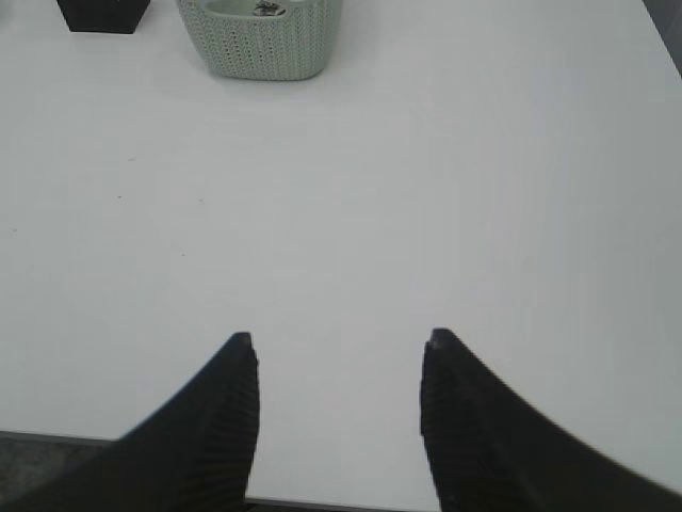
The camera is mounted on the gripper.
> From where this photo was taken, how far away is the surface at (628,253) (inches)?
Measured from the camera, the surface at (628,253) is 15.7 in away.
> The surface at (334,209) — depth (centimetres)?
Relative to the camera, the surface at (334,209) sits at a depth of 42.6 cm.
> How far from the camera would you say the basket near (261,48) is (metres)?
The camera sees the basket near (261,48) at a depth of 0.485 m.
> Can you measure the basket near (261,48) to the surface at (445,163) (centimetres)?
The direct distance between the basket near (261,48) and the surface at (445,163) works out to 20.0 cm.
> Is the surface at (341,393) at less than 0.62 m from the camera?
Yep.
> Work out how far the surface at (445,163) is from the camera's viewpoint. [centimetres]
From where the picture was taken, the surface at (445,163) is about 45.7 cm away.
